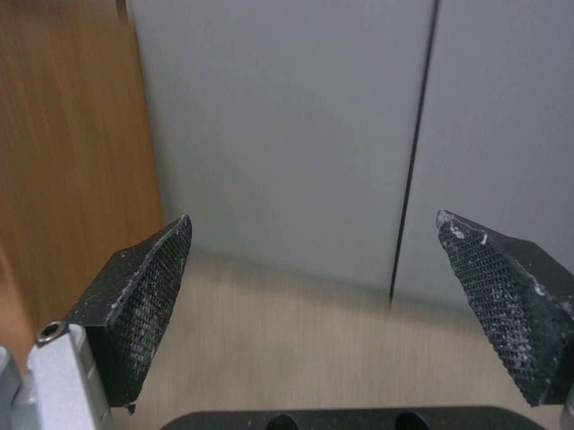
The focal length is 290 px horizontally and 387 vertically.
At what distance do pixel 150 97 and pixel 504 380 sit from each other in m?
0.701

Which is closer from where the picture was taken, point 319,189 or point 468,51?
point 468,51

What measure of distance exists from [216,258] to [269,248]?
0.119m

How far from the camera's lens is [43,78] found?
39.1 cm

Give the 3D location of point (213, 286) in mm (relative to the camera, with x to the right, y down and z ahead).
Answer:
(-144, 107, 566)

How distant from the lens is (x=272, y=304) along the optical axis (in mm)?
533

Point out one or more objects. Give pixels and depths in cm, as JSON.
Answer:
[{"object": "wall panels", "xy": [287, 120], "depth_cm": 50.2}, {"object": "floor", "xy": [298, 352], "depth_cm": 46.0}]

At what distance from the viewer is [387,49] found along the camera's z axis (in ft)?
1.371

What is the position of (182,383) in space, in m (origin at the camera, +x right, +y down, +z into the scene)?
(-0.152, 0.184, 0.418)

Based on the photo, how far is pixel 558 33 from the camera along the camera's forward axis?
0.362 metres

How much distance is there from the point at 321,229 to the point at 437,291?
0.239 metres

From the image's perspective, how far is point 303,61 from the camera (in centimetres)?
45.5

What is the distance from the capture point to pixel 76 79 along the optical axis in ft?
1.423

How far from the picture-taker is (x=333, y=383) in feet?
1.385

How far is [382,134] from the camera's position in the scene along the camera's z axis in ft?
1.537

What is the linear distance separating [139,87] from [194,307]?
328 millimetres
